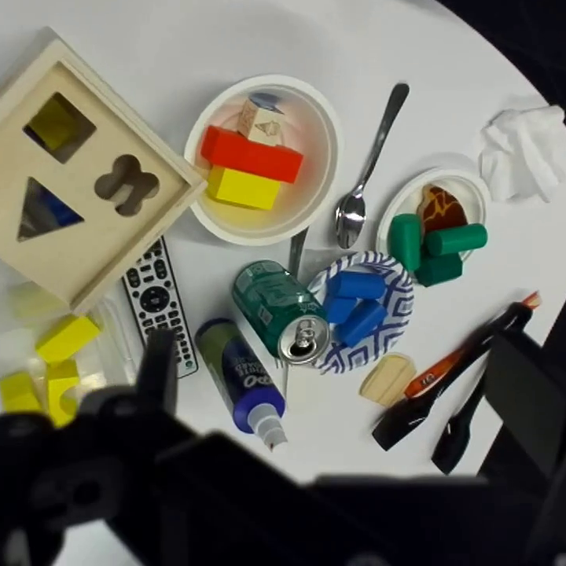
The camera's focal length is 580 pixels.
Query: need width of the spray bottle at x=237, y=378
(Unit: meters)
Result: 0.047 m
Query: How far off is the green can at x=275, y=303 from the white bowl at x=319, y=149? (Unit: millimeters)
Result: 148 mm
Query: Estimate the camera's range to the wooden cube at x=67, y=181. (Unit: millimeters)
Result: 384 mm
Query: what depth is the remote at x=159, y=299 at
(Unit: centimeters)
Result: 57.9 cm
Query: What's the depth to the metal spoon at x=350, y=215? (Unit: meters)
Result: 0.604 m
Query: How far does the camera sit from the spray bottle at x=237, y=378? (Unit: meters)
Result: 0.535 m
